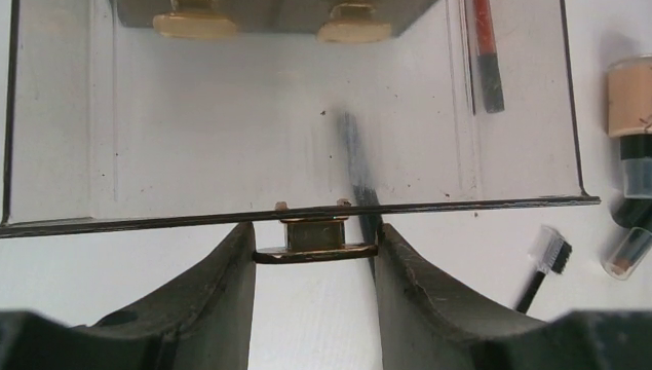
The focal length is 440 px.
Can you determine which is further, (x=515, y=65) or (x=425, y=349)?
(x=515, y=65)

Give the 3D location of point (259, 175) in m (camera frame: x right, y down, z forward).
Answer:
(-0.040, -0.006, 0.260)

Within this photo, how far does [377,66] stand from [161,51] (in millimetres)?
131

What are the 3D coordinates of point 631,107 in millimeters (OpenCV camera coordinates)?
(206, -52, 297)

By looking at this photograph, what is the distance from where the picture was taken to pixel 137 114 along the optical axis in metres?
0.245

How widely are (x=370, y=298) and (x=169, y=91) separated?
171 millimetres

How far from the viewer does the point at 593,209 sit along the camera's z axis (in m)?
0.316

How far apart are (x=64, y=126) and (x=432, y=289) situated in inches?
8.89

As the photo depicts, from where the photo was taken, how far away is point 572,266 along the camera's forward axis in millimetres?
309

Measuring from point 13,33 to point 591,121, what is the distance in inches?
14.73

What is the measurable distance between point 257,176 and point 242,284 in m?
0.146

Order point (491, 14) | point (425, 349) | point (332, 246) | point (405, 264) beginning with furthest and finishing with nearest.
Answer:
point (491, 14), point (332, 246), point (405, 264), point (425, 349)

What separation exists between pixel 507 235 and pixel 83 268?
10.25 inches

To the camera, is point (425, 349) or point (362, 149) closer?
point (425, 349)

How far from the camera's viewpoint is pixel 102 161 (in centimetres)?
24.0

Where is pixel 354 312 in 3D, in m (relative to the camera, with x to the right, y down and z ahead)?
(0.017, 0.078, 0.269)

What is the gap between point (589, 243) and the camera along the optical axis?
314 mm

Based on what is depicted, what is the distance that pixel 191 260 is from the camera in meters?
0.248

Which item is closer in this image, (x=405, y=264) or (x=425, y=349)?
(x=425, y=349)

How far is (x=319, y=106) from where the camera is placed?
271 millimetres

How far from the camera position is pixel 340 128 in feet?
0.898

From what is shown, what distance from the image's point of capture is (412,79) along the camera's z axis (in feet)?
0.943

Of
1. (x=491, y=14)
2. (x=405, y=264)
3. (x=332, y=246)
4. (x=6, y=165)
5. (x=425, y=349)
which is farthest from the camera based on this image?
(x=491, y=14)
